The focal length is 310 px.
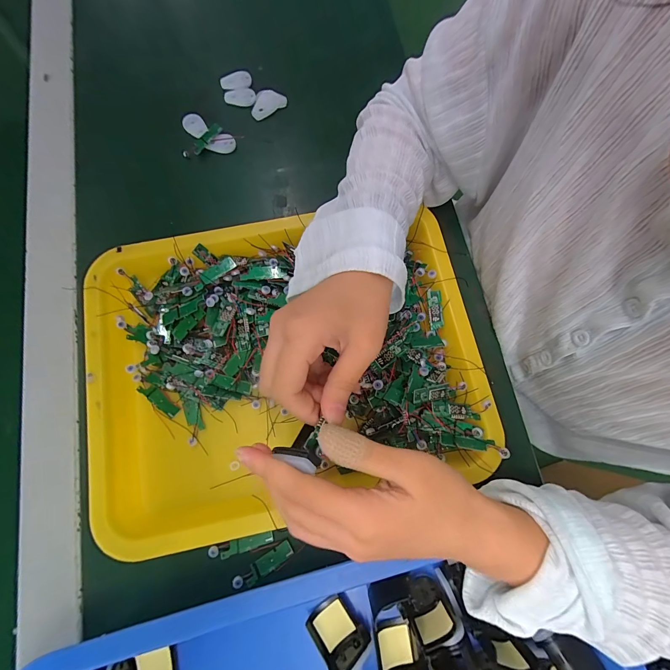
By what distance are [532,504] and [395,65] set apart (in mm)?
868

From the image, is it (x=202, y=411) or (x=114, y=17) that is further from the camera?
(x=114, y=17)

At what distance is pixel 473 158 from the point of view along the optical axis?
0.25 m

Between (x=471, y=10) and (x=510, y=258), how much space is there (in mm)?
165

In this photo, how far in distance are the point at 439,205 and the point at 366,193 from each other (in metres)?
0.13

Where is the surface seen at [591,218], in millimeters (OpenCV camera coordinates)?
(162, -74, 199)

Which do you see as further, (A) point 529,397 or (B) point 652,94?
(A) point 529,397

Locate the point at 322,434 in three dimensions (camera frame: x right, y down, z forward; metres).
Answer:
(-0.007, 0.054, 0.172)

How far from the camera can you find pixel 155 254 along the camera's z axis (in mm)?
295

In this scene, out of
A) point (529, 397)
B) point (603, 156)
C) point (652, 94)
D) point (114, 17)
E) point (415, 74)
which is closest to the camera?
point (652, 94)

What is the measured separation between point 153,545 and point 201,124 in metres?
0.42

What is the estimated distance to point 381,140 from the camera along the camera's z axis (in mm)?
260

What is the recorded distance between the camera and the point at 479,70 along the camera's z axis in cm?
20.8

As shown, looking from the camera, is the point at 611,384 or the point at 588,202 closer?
the point at 588,202

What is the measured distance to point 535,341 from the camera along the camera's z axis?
26.9 cm

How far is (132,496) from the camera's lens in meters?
0.26

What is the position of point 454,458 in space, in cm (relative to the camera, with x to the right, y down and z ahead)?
(9.9, 10.2, 26.0)

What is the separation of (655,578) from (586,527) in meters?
0.05

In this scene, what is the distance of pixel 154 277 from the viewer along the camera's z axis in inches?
12.04

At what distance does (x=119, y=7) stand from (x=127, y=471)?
60.9 centimetres

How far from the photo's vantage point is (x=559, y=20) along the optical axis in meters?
0.17

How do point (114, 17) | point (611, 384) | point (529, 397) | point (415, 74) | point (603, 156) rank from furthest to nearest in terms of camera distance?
point (114, 17)
point (529, 397)
point (415, 74)
point (611, 384)
point (603, 156)

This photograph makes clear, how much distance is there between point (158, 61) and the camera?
22.16 inches
